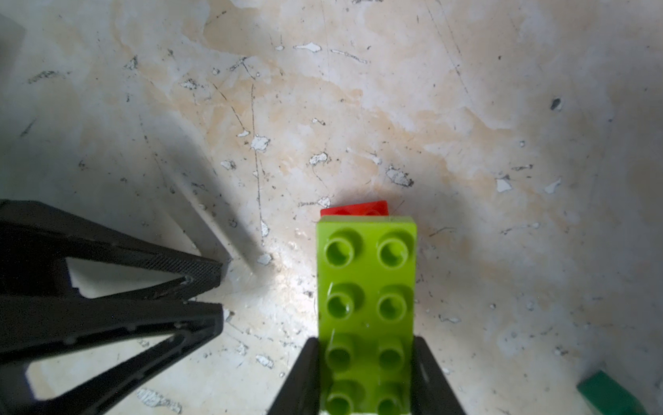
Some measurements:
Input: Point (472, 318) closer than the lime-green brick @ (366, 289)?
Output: no
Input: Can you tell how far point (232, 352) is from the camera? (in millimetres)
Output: 154
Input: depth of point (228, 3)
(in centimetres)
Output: 14.9
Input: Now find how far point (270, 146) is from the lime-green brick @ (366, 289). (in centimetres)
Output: 9.5
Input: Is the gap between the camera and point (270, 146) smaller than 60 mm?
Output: no
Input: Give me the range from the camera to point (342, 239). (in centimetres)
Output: 8.0
